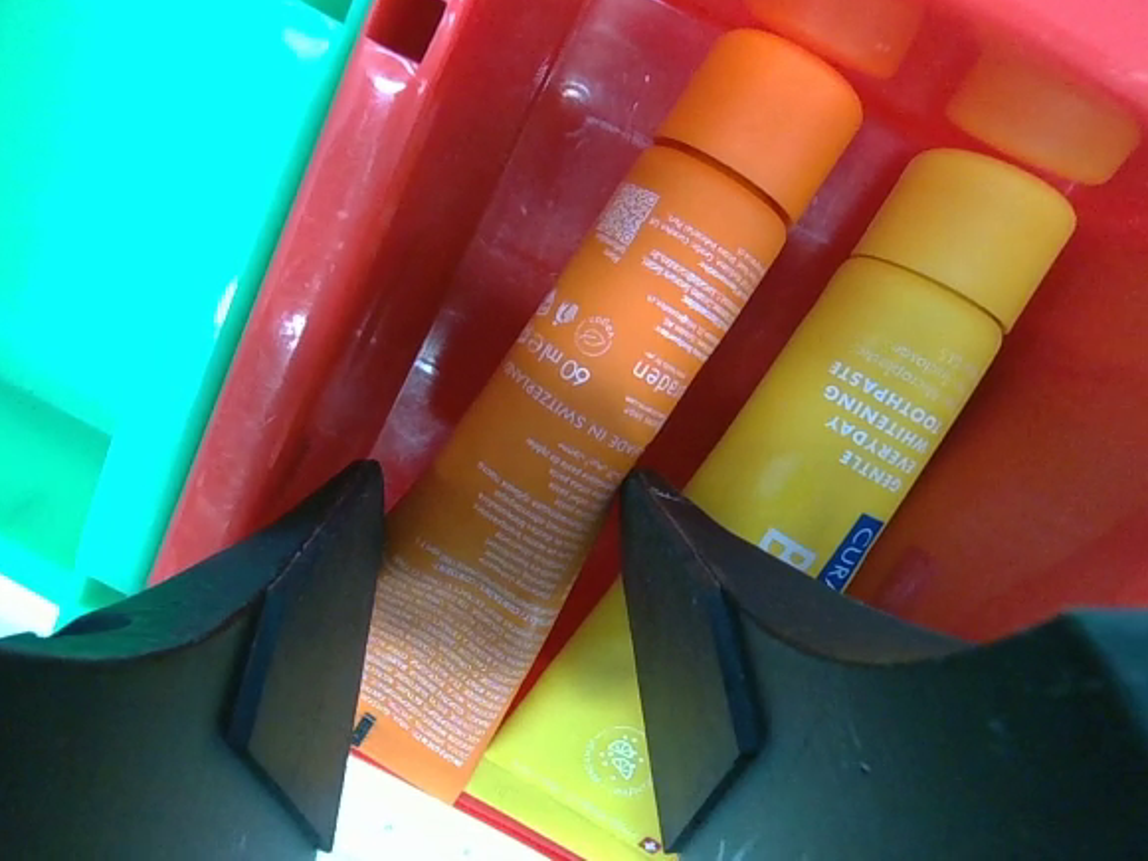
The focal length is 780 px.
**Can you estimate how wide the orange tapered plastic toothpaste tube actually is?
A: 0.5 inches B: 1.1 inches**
B

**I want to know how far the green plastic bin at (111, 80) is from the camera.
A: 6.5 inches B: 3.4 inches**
A

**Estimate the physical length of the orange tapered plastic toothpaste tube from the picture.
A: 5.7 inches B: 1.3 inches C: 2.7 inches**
A

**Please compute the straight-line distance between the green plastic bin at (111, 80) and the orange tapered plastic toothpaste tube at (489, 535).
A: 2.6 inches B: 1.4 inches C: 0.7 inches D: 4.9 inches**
D

